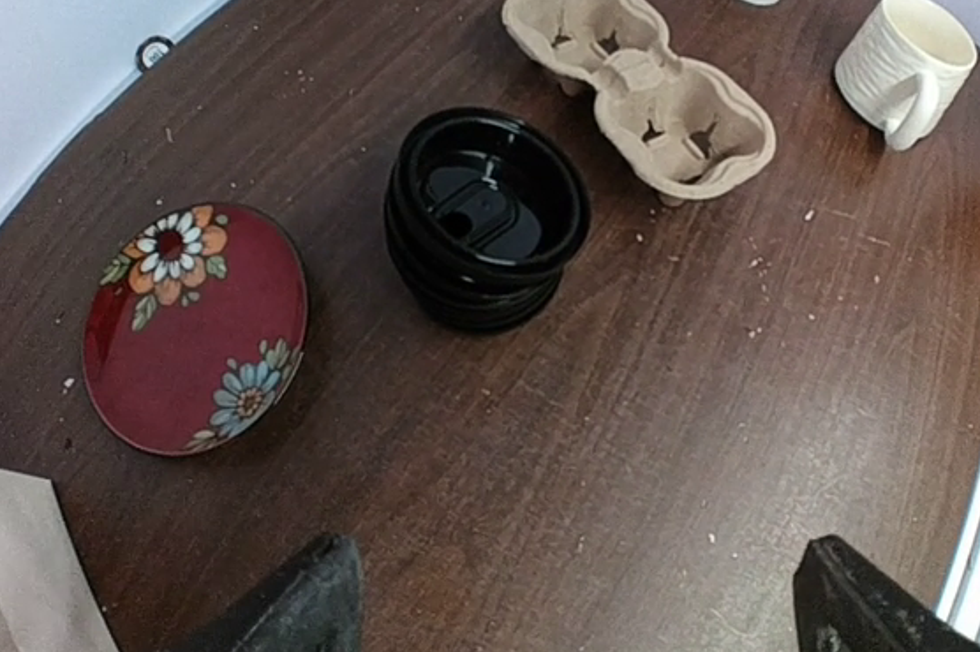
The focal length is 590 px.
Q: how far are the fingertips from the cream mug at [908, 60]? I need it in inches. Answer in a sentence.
The cream mug at [908, 60] sits 16.7 in from the gripper's fingertips.
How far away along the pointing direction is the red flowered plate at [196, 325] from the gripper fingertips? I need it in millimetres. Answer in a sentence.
The gripper's remaining advance to be level with the red flowered plate at [196, 325] is 194 mm.
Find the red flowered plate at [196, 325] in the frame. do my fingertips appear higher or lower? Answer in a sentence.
The fingertips are lower in the frame.
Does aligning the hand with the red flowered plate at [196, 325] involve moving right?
nope
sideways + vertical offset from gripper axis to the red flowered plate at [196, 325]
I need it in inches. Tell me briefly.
Shift 8.9 in to the left and 2.7 in down.
